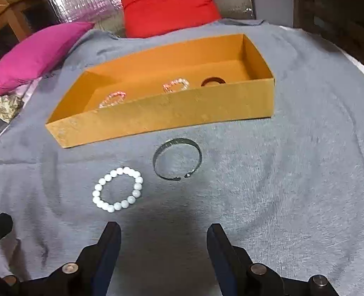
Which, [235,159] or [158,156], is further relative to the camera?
[158,156]

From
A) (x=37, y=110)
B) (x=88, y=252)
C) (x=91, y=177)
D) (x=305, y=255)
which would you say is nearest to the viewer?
(x=88, y=252)

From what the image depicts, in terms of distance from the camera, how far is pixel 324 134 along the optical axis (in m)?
0.25

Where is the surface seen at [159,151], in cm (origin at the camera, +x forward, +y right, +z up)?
(28.7, -2.9, -0.5)

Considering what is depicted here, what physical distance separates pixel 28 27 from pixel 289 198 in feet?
4.06

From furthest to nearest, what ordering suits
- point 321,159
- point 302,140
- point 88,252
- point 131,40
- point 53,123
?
point 131,40 > point 53,123 > point 302,140 > point 321,159 > point 88,252

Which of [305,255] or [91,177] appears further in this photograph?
[91,177]

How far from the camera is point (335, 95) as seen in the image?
0.979ft

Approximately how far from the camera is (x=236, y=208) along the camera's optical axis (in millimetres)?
212

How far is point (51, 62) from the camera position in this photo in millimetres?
555

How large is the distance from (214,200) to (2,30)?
1.24 m

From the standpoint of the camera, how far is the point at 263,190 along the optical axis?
219 mm

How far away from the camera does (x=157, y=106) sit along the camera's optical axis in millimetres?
287

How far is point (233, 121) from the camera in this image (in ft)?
0.98

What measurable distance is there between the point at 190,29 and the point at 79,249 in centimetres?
73.1

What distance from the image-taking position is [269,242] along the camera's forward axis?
18.2cm

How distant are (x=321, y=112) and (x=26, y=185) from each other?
0.51 m

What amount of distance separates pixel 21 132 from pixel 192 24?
2.327ft

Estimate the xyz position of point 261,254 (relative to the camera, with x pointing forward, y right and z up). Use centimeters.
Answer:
(17.6, 7.6, -9.7)

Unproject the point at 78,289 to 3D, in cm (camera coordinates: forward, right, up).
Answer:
(6.1, -3.8, -5.2)

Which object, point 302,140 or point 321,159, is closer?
point 321,159

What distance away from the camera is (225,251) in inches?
3.43

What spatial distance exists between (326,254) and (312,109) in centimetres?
21.2
